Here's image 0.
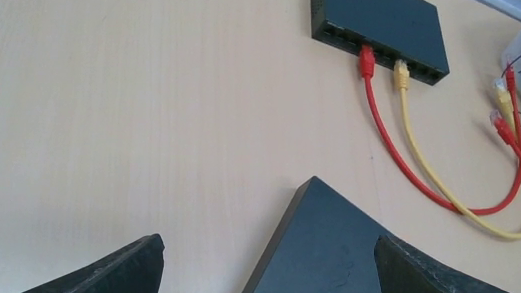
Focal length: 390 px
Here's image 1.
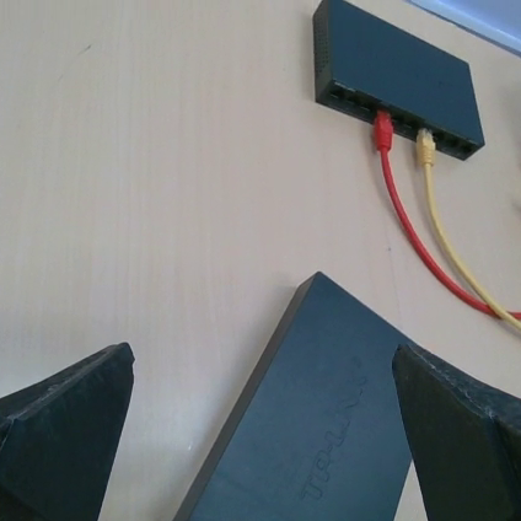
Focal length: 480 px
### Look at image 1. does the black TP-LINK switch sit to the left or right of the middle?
right

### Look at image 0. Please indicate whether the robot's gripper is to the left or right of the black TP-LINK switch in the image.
left

